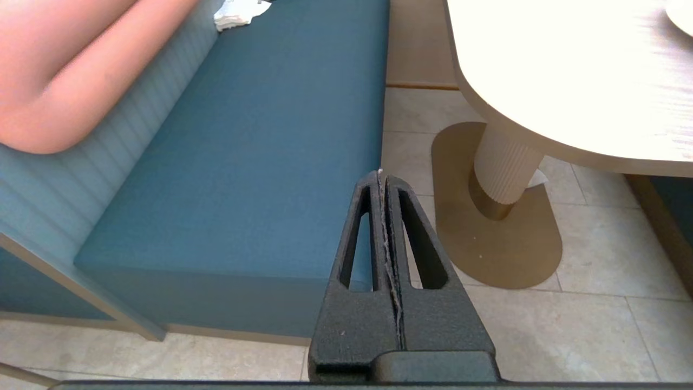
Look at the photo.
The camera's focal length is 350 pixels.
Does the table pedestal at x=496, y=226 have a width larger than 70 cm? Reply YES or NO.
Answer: NO
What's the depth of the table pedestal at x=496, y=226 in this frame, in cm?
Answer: approximately 112.6 cm
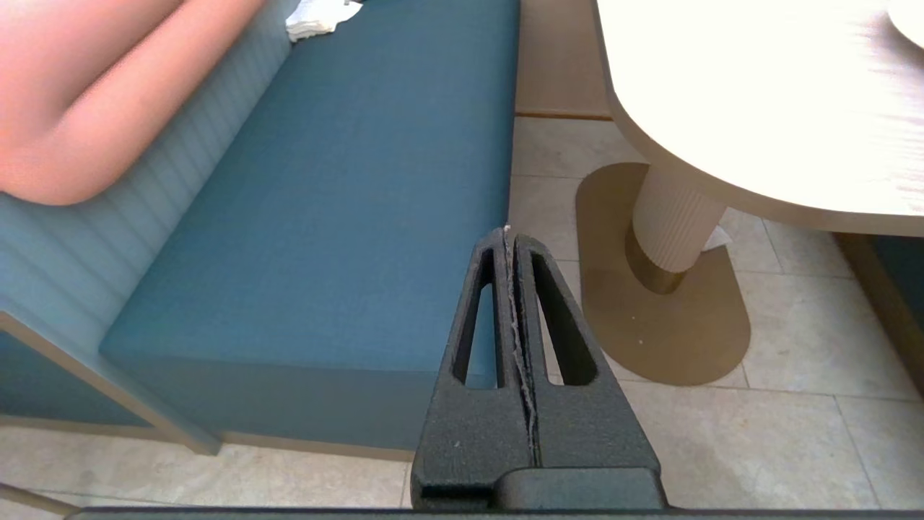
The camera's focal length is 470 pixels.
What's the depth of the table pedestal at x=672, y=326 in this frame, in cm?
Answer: approximately 108.7 cm
